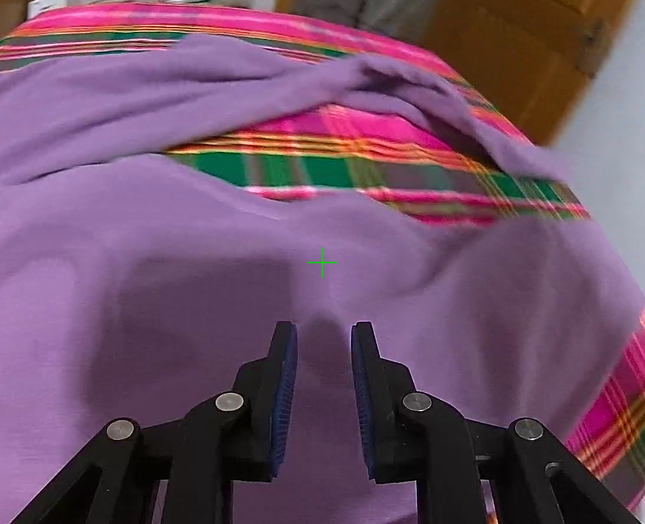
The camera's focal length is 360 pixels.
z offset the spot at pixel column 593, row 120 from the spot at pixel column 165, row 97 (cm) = 59.6
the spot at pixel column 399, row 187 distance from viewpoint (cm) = 26.6
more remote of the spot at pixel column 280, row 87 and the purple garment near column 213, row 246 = spot at pixel column 280, row 87
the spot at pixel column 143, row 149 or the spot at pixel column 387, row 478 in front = spot at pixel column 387, row 478
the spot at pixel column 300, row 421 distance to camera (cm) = 12.8
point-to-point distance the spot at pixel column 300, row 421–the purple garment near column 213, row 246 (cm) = 9.0
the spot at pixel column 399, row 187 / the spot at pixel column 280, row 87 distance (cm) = 12.3
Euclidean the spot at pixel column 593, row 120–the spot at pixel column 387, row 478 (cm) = 120.9
